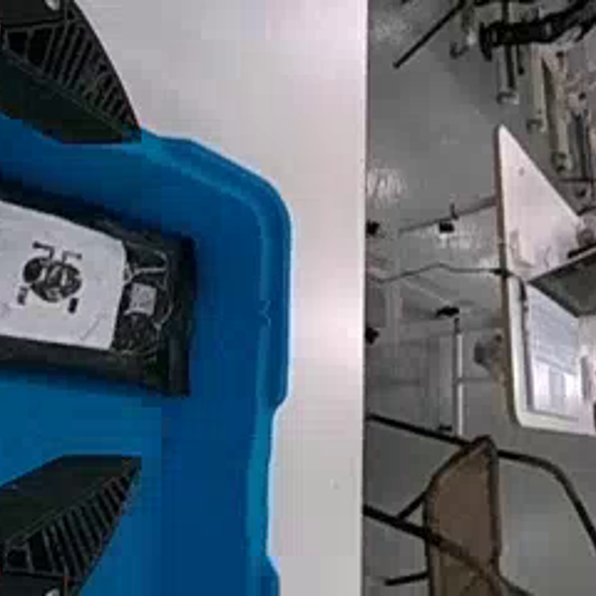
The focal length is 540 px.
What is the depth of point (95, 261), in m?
0.254
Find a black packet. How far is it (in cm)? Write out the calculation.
Location: (50, 291)
Edges: (34, 367), (51, 197)
Size in the image = √((51 - 34)² + (367 - 197)²) = 171 px
Physical size ≈ 7.9 cm
Distance from the camera = focal length × physical size / size in the image = 540 × 7.9 / 171 = 24.9 cm
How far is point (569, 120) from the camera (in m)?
4.479
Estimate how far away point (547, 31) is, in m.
2.957
